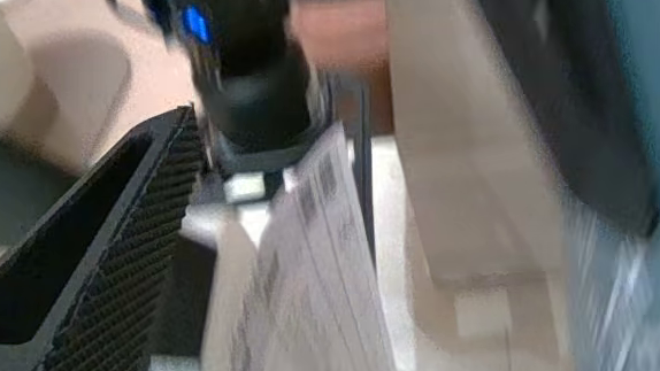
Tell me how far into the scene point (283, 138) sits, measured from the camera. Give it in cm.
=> 59.1cm
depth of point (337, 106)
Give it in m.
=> 0.628m
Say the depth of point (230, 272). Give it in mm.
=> 250mm
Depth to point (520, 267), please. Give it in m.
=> 1.082m
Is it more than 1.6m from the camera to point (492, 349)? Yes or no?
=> no
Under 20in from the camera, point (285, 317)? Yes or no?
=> yes
